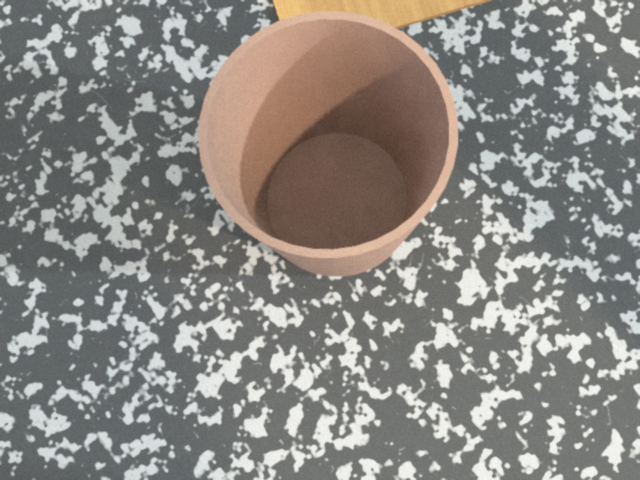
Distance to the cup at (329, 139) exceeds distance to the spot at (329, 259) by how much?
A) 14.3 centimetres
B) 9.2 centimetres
B)

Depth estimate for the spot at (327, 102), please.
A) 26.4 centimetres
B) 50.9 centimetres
B)

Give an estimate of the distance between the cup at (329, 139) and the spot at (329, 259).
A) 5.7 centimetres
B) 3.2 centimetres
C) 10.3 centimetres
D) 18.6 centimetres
C)

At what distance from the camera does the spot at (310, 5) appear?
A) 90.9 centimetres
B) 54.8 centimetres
B)

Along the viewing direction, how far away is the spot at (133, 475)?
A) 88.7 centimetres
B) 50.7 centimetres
B)

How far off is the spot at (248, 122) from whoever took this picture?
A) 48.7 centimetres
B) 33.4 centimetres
A)

